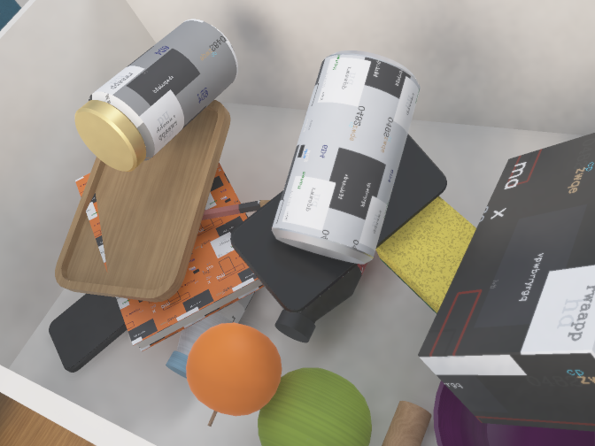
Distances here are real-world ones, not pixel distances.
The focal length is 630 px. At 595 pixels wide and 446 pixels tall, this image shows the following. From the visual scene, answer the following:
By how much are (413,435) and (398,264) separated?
4.59 inches

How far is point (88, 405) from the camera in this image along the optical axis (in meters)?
0.576

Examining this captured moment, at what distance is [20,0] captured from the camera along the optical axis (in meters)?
2.078

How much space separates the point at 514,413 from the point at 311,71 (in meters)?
0.413

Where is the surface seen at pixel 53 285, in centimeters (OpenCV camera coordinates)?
(-25.6, 6.6, 67.0)

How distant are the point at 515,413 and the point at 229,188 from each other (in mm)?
327

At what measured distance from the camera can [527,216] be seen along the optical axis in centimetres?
35.6

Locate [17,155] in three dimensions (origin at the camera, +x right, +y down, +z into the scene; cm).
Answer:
(-26.8, -6.5, 61.2)

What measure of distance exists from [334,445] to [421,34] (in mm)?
336

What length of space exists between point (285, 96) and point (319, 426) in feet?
1.315

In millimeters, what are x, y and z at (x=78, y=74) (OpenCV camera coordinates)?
(-224, -152, 650)

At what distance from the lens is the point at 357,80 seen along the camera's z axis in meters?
0.374

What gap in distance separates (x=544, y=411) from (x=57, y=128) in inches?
20.79

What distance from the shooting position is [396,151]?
0.384 meters

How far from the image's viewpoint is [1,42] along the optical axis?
0.580 m

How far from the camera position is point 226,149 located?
712 mm

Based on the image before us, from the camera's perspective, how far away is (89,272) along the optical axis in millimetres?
558

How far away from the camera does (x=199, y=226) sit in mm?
531
